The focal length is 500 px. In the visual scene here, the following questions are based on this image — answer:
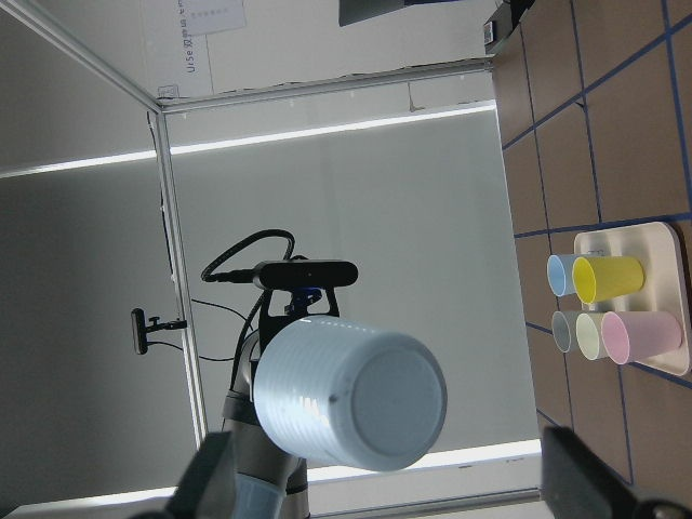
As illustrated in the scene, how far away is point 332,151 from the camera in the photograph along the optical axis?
8.356 feet

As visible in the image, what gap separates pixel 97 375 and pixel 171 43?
1.744 meters

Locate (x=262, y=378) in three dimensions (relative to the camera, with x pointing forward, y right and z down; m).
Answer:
(0.370, -0.063, 0.088)

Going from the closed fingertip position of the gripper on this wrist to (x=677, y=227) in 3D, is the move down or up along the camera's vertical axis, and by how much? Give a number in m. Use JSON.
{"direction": "up", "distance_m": 0.102}

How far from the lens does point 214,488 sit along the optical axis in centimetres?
12.4

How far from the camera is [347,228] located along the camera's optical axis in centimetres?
254.3

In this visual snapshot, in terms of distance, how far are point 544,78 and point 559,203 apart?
0.856 ft

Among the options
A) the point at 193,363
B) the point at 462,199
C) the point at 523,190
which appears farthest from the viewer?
the point at 462,199

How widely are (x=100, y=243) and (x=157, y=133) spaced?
142.5 cm

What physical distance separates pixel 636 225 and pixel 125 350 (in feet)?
7.987

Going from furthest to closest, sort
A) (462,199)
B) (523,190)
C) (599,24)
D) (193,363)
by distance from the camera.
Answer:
(462,199), (193,363), (523,190), (599,24)

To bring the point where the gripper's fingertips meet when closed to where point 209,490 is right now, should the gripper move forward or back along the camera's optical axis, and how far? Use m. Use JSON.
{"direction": "back", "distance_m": 0.041}

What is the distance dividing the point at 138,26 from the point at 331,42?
999 millimetres

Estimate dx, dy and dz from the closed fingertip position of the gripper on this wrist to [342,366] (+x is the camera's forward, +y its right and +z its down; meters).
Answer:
(0.144, -0.015, 0.007)

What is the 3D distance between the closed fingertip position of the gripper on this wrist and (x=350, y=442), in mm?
136

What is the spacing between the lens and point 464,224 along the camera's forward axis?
2.531 m

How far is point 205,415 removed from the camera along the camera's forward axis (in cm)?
147.4

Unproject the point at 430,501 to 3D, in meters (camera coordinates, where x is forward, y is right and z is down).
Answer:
(1.411, 0.232, 0.679)

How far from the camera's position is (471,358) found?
252.9 cm

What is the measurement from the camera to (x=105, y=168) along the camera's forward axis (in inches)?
101.12

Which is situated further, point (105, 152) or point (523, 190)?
point (105, 152)

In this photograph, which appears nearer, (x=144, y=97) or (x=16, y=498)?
(x=144, y=97)

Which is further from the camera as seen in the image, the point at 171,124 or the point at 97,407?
the point at 97,407

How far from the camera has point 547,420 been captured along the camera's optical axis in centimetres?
131.1

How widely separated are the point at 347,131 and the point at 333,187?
293mm

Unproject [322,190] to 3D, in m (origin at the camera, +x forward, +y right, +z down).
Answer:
(2.547, -0.129, -0.348)

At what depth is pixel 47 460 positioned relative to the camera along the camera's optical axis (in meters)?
2.575
